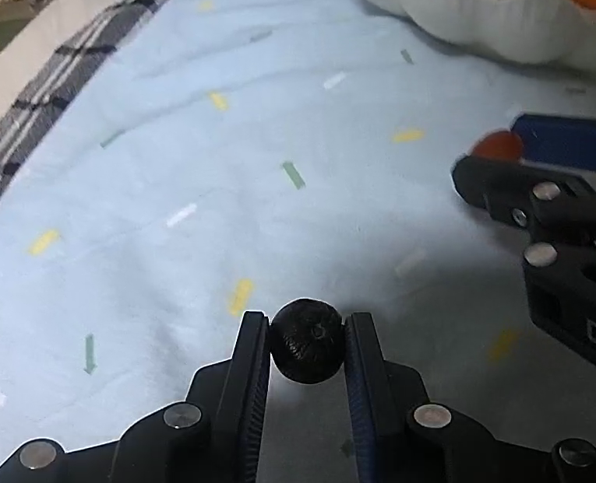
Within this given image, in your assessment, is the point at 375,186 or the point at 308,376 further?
the point at 375,186

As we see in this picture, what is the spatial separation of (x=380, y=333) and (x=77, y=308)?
0.382ft

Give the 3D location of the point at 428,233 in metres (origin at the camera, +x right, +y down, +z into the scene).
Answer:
(0.052, -0.003, 0.188)

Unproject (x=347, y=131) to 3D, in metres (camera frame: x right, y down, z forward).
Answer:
(0.024, -0.053, 0.226)

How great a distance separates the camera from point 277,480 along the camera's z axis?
0.137 meters

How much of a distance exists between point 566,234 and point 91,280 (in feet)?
0.555

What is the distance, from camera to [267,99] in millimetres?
242

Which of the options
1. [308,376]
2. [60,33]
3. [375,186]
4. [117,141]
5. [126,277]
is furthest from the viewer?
[60,33]

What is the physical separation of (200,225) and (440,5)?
6.28 inches

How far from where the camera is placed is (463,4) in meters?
0.204

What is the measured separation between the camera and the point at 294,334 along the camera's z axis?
122mm

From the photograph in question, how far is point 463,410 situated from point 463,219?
0.265 ft

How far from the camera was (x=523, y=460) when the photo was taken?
0.068m

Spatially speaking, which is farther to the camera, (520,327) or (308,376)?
(520,327)

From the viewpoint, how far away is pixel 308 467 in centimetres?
13.9

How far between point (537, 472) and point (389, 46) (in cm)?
25.5

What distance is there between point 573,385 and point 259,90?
0.672 feet

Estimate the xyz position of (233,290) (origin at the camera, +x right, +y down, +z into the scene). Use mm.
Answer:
(-24, 19, 178)

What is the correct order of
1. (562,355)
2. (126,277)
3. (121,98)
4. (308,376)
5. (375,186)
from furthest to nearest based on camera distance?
(121,98)
(375,186)
(126,277)
(562,355)
(308,376)

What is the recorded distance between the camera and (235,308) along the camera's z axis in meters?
0.174

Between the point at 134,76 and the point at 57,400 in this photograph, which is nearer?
the point at 57,400

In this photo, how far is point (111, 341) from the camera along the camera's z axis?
0.544 feet

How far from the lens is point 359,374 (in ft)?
0.313
